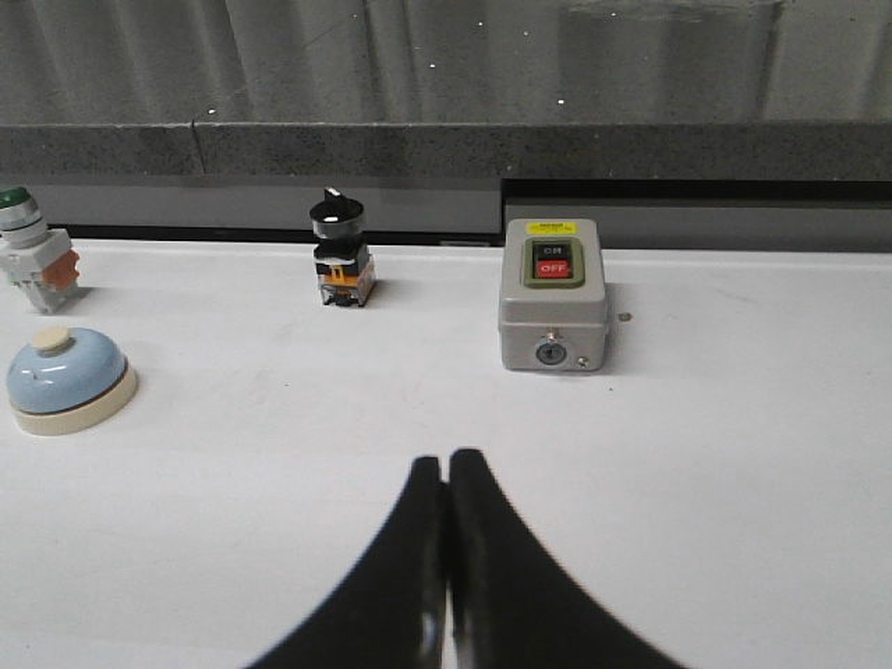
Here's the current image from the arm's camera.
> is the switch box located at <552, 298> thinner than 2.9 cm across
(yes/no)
No
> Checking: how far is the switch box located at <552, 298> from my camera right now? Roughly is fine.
~0.36 m
